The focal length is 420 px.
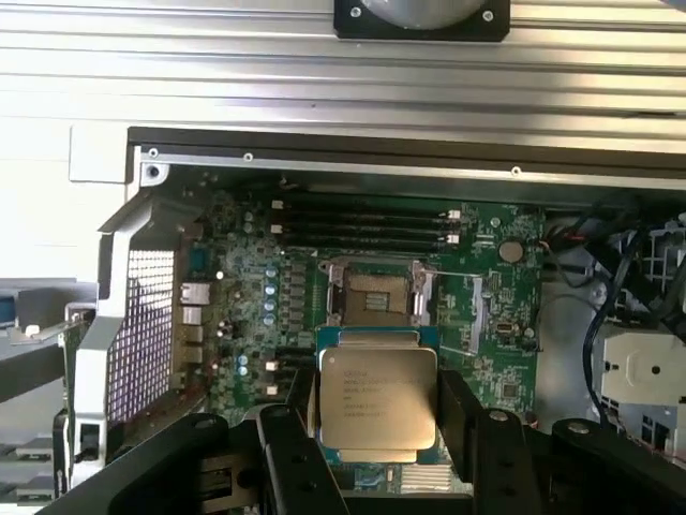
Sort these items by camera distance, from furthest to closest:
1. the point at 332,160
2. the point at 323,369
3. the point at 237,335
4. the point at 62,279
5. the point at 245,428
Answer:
the point at 62,279 > the point at 237,335 > the point at 332,160 > the point at 323,369 > the point at 245,428

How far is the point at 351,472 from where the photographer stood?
0.37m

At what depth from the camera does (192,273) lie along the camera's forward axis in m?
0.36

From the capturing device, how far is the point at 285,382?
36.5 cm

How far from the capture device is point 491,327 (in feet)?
1.21

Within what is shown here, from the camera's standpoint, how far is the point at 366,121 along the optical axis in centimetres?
38.6

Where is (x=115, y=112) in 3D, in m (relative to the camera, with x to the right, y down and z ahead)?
(-0.214, -0.142, 0.394)

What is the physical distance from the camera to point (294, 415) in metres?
0.10

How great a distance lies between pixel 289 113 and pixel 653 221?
0.32 meters

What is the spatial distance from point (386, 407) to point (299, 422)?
4.5cm

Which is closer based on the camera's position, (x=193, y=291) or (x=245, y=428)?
(x=245, y=428)

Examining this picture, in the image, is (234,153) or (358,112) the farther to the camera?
(358,112)

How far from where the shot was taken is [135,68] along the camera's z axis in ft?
1.29

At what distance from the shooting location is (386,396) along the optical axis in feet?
0.45

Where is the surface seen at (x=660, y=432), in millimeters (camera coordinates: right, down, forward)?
(232, 124, 303)

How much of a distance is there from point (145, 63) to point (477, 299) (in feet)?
1.20

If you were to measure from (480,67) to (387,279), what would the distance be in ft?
0.70
